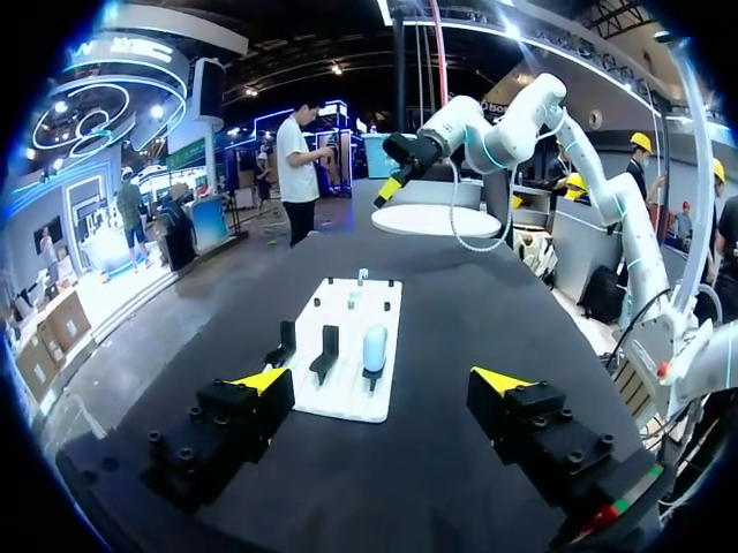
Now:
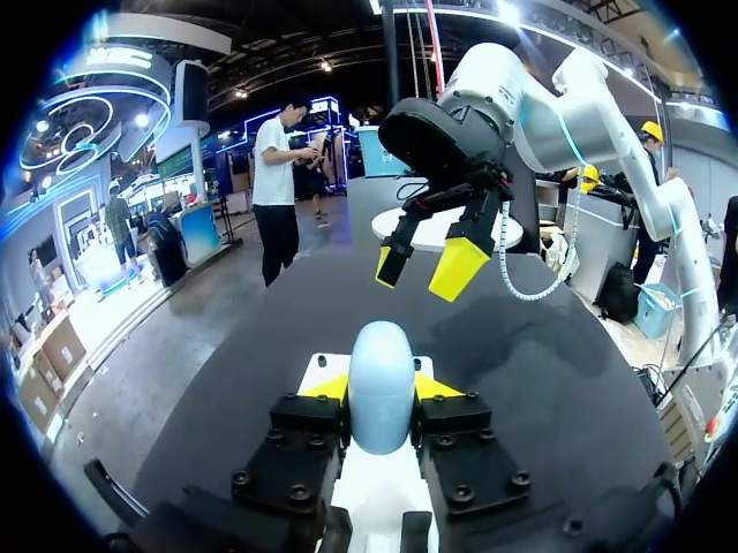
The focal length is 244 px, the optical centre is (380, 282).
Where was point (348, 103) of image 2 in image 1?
[357, 107]
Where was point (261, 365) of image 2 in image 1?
[286, 289]
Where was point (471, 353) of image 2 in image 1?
[429, 285]
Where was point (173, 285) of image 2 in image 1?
[181, 269]
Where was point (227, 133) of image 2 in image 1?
[237, 129]
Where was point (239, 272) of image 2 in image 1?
[244, 261]
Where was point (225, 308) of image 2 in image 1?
[232, 291]
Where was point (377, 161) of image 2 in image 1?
[380, 165]
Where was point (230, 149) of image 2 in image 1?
[238, 145]
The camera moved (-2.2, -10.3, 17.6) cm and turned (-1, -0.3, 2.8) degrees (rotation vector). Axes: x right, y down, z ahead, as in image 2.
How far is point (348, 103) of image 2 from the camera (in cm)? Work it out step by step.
In image 1: (357, 107)
Lens distortion: too large to triangulate
Depth by eye ≈ 451.1 cm
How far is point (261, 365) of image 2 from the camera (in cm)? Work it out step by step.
In image 1: (286, 289)
Lens distortion: too large to triangulate
Depth by eye ≈ 30.0 cm
